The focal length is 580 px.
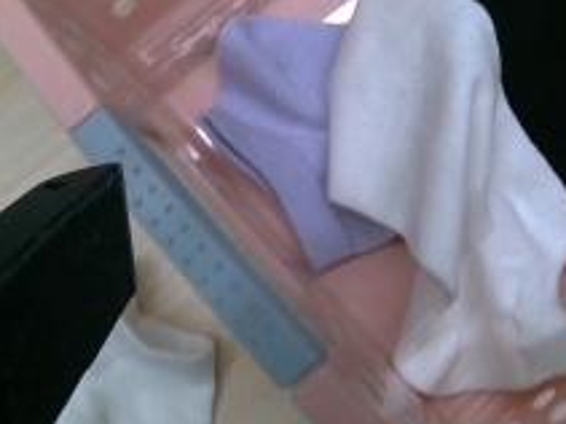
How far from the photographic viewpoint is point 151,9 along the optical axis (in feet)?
0.725

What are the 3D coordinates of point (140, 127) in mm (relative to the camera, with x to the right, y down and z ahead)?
(-38, -23, 162)

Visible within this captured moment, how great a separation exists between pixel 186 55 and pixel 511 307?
0.493ft

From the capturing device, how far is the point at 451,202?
0.548ft

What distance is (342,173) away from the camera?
196 mm

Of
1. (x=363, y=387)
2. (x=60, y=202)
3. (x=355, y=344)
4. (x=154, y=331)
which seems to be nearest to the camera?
(x=60, y=202)

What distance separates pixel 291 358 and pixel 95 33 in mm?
136

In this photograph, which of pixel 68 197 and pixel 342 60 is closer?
pixel 68 197

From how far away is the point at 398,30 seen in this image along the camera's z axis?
192 millimetres

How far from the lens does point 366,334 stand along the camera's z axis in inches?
7.97

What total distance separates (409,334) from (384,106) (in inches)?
3.06

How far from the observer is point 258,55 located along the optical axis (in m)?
0.208

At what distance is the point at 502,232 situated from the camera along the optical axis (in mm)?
184

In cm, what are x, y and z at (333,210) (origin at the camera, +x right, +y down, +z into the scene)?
(1.8, -0.1, 20.6)

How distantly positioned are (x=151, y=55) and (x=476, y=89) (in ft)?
0.411

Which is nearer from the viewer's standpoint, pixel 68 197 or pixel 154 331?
pixel 68 197

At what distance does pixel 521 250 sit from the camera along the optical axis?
0.182 m

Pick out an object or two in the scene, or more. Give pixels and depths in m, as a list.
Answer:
- white sock [454, 205]: 0.167 m
- lavender sock [280, 124]: 0.214 m
